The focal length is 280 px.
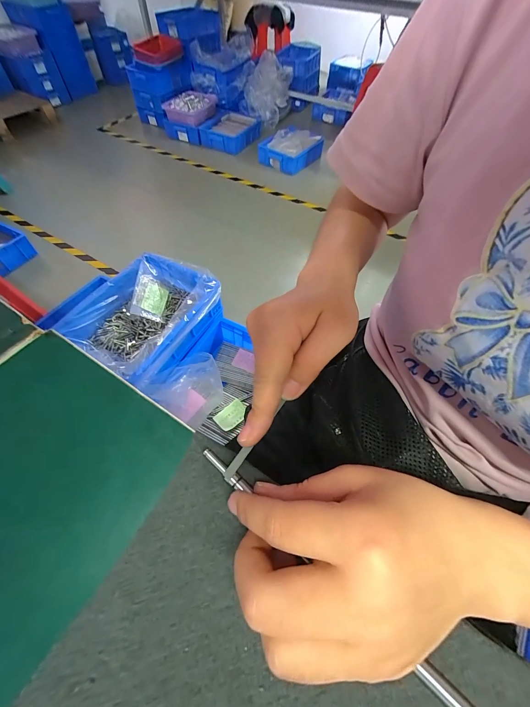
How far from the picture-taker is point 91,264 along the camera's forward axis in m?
1.252

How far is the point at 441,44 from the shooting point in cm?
15.4

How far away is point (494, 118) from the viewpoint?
145mm

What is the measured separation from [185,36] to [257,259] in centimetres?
119.9

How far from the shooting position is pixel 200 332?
2.799ft

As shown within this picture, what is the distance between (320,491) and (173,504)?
0.276 feet

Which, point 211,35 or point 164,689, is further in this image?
point 211,35

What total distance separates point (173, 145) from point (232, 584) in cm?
226.6

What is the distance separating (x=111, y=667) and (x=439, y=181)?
318mm

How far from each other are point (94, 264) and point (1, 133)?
0.961 metres

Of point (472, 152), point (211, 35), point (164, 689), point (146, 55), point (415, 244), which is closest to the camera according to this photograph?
point (164, 689)

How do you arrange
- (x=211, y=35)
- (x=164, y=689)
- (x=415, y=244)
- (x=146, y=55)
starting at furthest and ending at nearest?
(x=211, y=35)
(x=146, y=55)
(x=415, y=244)
(x=164, y=689)

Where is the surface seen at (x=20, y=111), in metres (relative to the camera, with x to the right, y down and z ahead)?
(-1.324, -1.309, 1.493)

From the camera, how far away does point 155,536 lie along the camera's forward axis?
150mm

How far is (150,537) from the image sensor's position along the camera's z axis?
0.492 ft

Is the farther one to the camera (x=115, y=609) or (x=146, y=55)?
(x=146, y=55)

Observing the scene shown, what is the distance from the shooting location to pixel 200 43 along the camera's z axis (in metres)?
1.565

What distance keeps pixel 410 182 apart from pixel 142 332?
77.4 centimetres

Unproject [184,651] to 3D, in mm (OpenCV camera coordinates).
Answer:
(-38, 138, 128)

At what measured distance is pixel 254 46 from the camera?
1850 mm

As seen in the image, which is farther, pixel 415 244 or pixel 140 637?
pixel 415 244

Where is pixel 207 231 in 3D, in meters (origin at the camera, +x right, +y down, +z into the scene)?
(-0.328, -0.694, 1.573)

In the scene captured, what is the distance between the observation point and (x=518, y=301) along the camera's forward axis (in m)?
0.162
